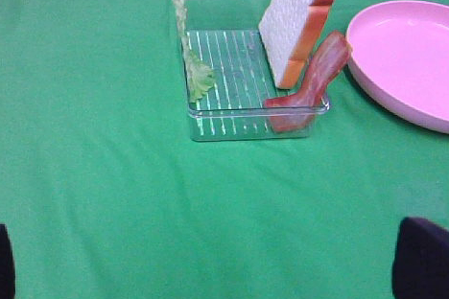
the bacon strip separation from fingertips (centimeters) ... 35.7
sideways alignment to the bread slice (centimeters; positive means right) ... 9.7
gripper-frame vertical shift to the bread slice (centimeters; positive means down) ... -1.1
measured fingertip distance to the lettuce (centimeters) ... 40.9
